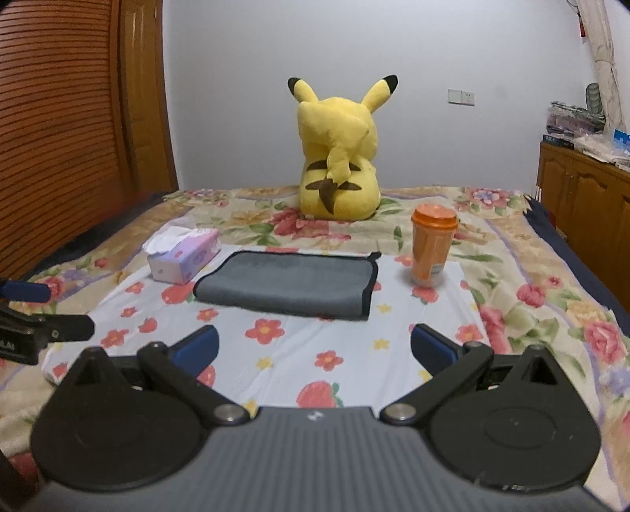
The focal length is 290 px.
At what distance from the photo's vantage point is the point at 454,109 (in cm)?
144.2

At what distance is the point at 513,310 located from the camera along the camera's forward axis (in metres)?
0.427

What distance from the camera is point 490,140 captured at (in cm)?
147.4

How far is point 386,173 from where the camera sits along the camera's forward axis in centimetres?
172.9

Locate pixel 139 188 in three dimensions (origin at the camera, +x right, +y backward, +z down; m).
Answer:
(-0.703, -0.982, -0.274)

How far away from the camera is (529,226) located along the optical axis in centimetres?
74.8

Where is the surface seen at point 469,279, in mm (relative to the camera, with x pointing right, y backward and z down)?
(302, -521, 42)

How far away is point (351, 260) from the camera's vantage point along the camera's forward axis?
1.886 ft

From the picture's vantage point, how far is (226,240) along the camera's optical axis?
2.473 ft

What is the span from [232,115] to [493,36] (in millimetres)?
1774

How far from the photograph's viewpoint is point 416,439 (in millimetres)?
46

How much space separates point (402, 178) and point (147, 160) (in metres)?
1.678

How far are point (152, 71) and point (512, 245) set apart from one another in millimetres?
2221

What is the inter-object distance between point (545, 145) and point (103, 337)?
2.197 meters

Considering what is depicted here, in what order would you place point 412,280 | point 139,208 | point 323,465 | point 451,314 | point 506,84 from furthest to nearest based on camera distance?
point 506,84 → point 139,208 → point 412,280 → point 451,314 → point 323,465

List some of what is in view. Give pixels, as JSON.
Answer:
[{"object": "wooden wardrobe", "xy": [71, 130]}]

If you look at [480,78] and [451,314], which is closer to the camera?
[451,314]

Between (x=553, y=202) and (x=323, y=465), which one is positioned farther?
(x=553, y=202)
